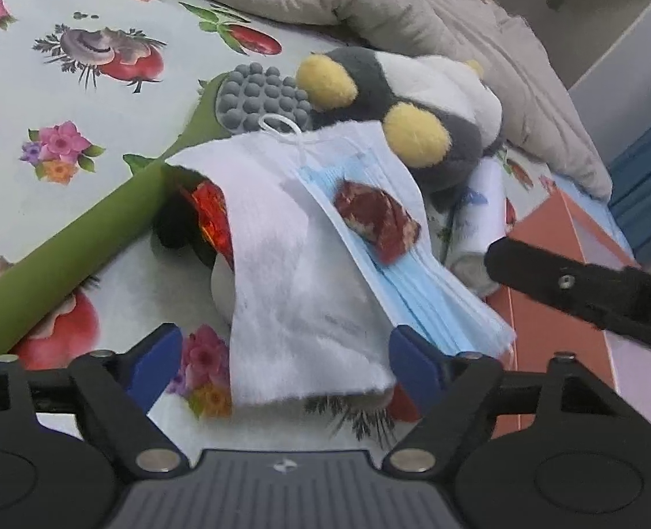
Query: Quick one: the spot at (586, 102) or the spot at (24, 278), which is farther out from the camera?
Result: the spot at (586, 102)
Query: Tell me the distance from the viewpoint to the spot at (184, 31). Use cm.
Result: approximately 37.5 centimetres
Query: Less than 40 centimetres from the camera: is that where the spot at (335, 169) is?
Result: yes
